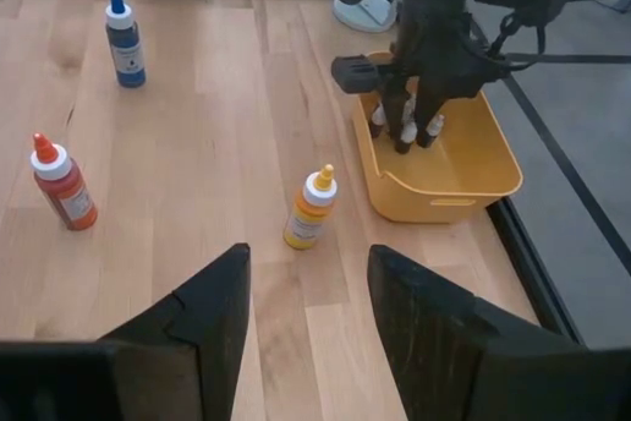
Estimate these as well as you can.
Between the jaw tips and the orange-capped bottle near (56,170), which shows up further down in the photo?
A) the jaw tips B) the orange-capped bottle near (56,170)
A
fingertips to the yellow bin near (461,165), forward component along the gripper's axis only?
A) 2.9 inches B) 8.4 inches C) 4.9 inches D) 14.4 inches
D
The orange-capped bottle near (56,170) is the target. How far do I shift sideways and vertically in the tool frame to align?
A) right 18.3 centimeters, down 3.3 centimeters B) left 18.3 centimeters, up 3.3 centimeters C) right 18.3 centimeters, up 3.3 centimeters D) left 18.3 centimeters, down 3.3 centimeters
D
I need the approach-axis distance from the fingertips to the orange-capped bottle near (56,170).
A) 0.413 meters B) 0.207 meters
B
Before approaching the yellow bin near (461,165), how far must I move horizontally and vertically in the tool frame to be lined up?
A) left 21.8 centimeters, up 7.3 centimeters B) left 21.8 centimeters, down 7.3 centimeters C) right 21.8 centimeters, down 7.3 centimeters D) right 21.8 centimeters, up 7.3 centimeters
C
